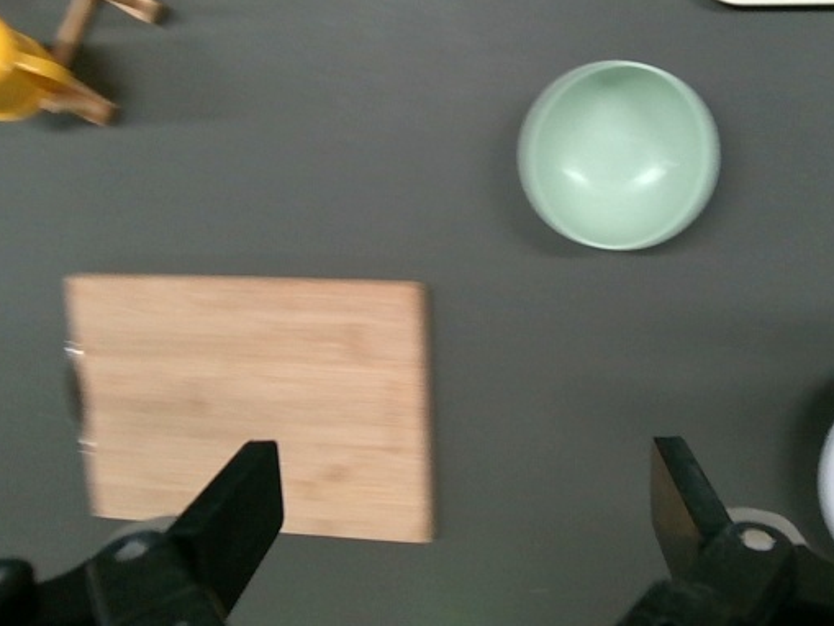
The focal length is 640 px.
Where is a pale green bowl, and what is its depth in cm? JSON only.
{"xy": [618, 146], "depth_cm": 49.4}
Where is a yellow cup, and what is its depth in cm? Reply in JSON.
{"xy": [20, 76], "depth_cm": 48.4}
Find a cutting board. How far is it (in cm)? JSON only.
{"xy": [195, 364], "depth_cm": 57.1}
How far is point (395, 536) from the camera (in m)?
0.57
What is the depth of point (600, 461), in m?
0.54
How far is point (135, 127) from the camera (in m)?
0.56
